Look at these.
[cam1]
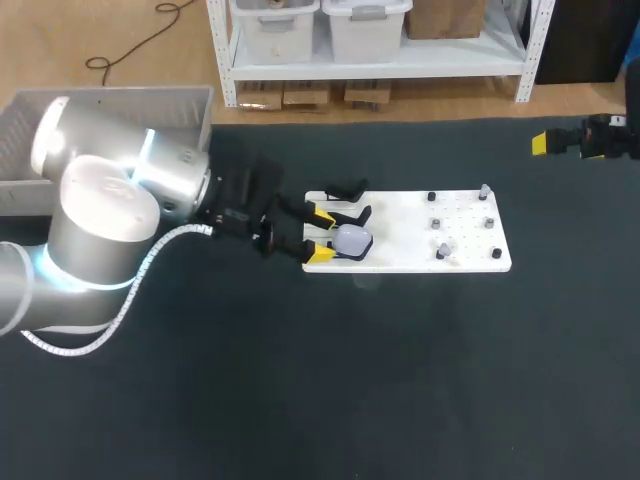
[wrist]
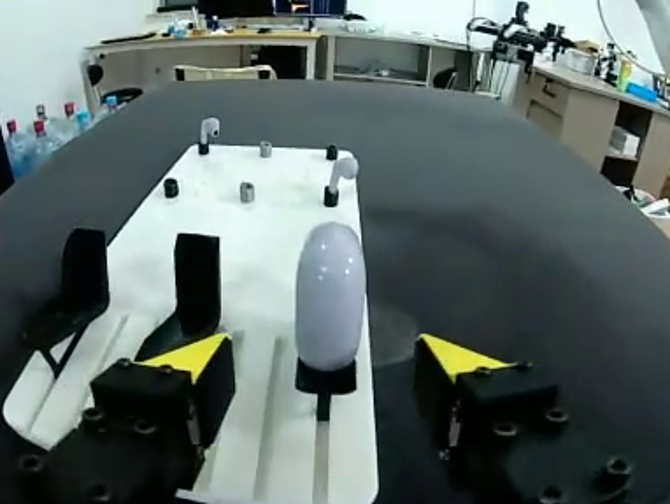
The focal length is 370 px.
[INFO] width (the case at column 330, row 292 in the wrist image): 2.3cm
